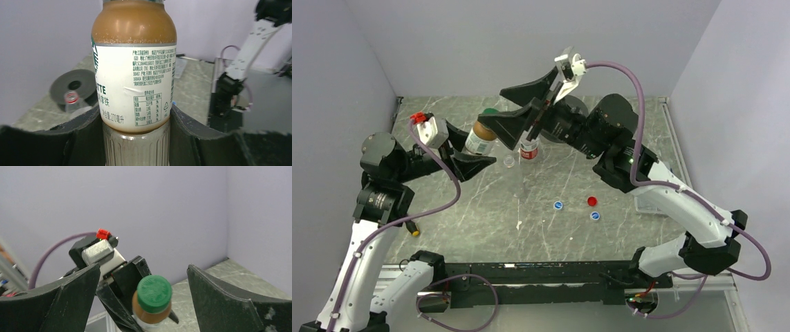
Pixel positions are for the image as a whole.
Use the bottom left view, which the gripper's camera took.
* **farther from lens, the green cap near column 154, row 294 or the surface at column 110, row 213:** the surface at column 110, row 213
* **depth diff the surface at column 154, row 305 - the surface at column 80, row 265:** -14.9 centimeters
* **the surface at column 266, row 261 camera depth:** 68.8 centimeters
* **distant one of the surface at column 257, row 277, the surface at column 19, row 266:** the surface at column 257, row 277
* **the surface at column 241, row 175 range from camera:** 65.6 centimeters
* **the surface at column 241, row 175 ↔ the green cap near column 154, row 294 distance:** 73.8 centimeters
